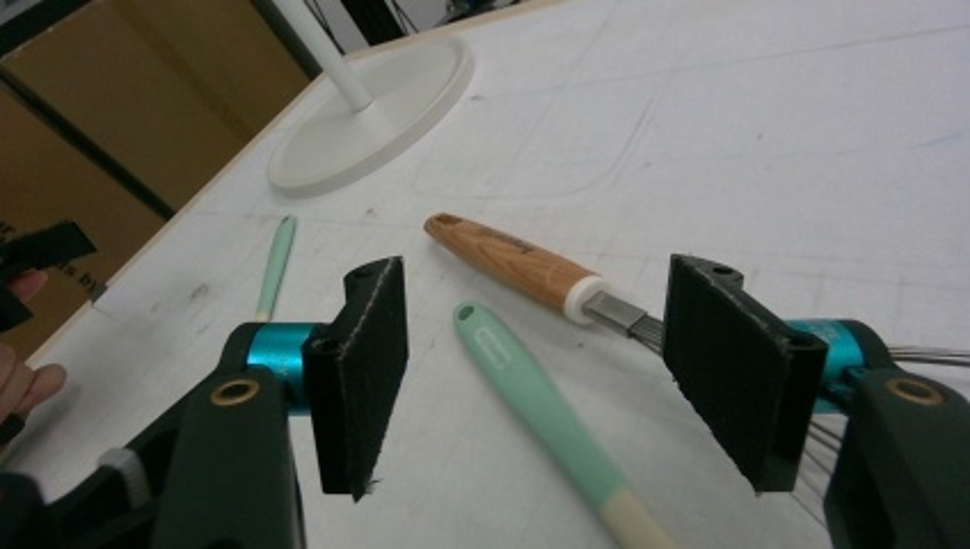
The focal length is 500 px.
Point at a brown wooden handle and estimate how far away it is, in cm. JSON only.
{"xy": [541, 273], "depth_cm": 18.1}
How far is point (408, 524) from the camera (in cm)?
16.7
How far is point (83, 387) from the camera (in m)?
0.361
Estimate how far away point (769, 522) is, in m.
0.122
